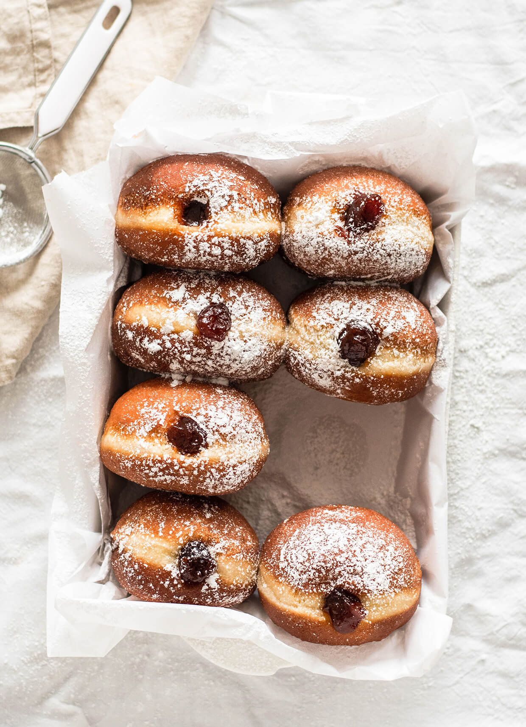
**Tell me how far into the scene the golden brown crust at (177, 331) sits, measured from the camera. Answer in cm.**
49.9

**How much is the distance from the point at (10, 211) to the point at (13, 551)? Answer in cm.**
20.2

**Based on this photo, what's the distance between the golden brown crust at (177, 331) and the point at (482, 86)? Answer in cm.**
24.9

